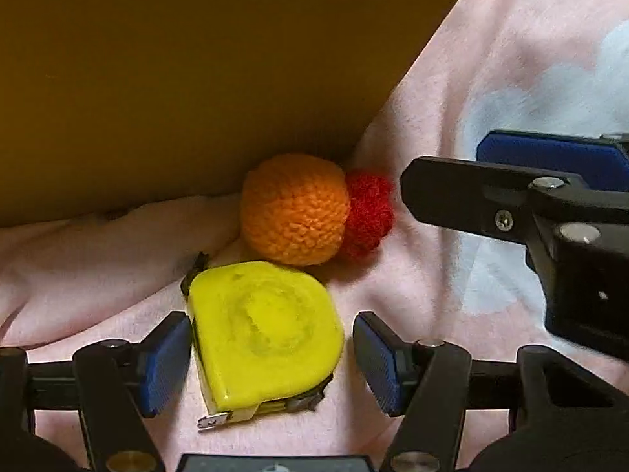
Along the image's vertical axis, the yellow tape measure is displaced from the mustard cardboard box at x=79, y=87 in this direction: down.
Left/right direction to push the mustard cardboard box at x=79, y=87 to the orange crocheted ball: right.
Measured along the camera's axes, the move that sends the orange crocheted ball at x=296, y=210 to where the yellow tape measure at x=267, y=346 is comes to 0.9 cm left, 4.1 cm down and 1.8 cm back.
